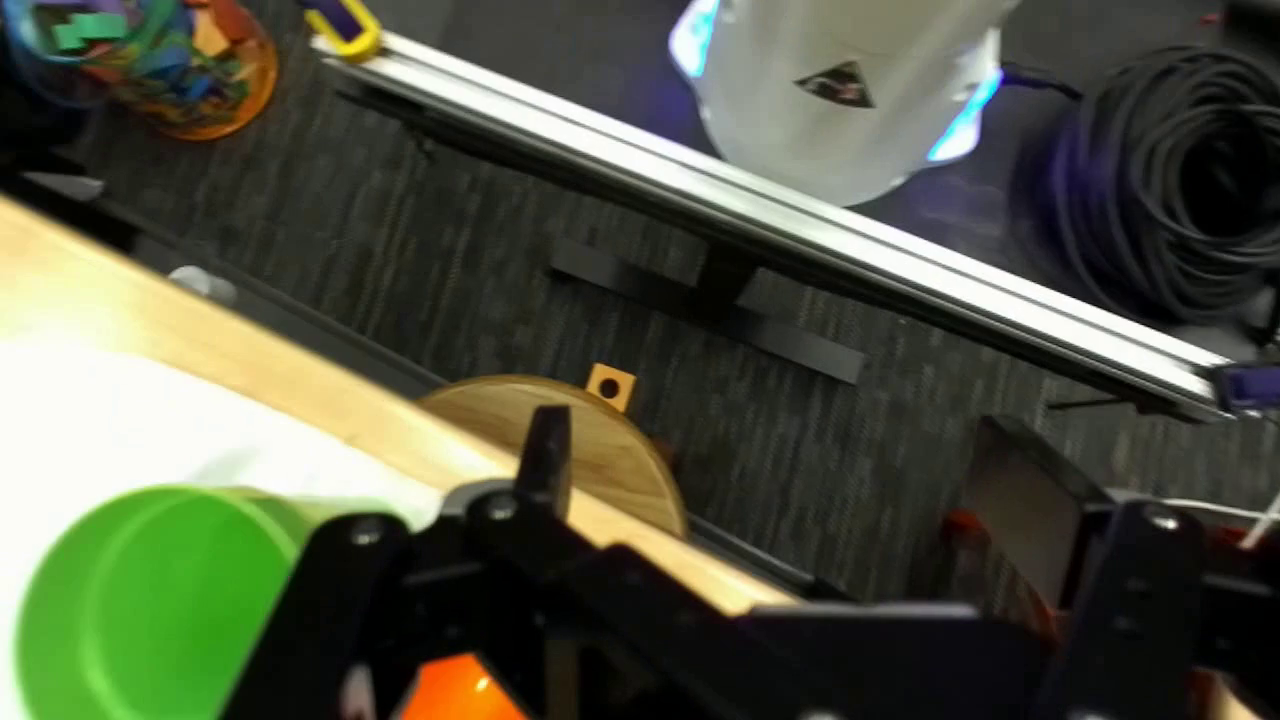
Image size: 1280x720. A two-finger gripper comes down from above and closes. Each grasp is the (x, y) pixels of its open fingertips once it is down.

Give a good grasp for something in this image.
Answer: [[235, 542], [273, 475]]

